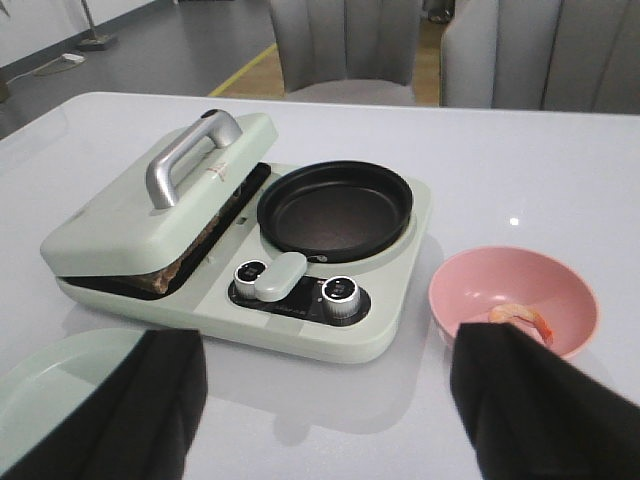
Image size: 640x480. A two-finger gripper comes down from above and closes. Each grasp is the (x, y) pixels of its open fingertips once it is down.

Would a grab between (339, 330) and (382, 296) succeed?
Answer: No

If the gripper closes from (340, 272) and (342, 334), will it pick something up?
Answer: Yes

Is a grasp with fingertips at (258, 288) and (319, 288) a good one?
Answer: Yes

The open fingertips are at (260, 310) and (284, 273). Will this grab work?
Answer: No

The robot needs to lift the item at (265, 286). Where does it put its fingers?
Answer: [[245, 324], [319, 266]]

